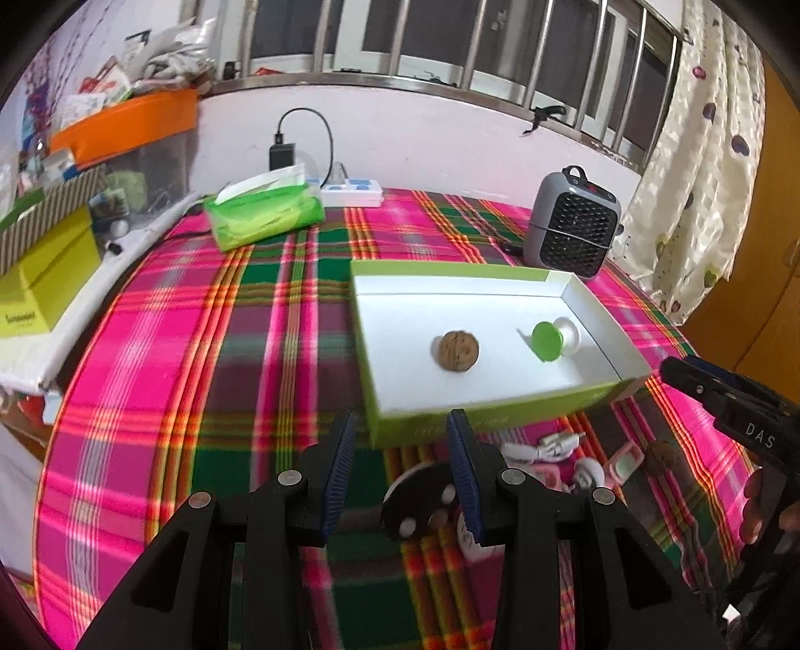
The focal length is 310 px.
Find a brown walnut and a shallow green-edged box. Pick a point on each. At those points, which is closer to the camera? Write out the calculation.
Brown walnut: at (459, 351), depth ≈ 20.2 cm
Shallow green-edged box: at (500, 409), depth ≈ 16.1 cm
Compare the depths: 16.1 < 20.2
Closer: shallow green-edged box
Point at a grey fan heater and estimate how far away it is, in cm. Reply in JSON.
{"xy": [573, 222], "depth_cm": 30.0}
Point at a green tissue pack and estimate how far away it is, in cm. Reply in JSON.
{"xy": [264, 213], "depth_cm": 30.6}
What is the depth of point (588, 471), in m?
0.15
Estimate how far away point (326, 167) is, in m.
0.50
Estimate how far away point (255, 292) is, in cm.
25.0
